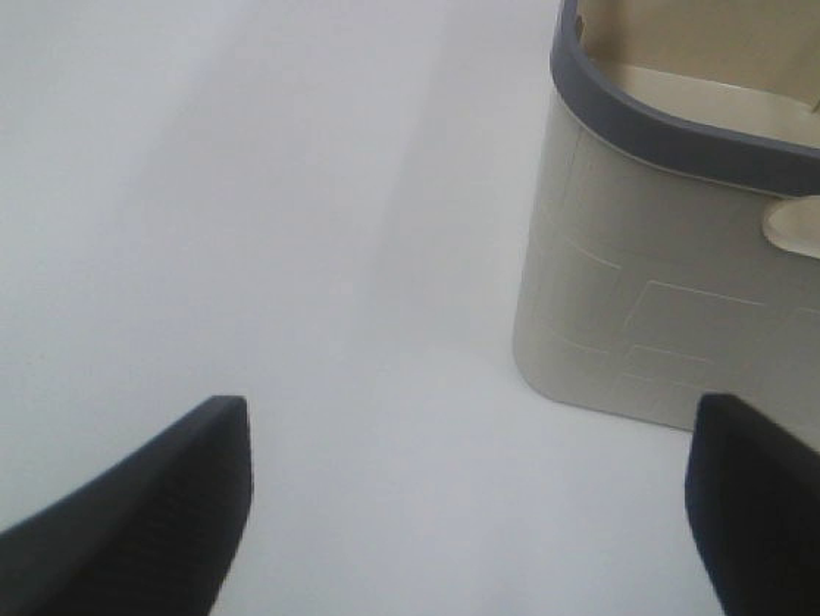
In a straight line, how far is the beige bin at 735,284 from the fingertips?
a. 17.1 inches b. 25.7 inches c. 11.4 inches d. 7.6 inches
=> d.
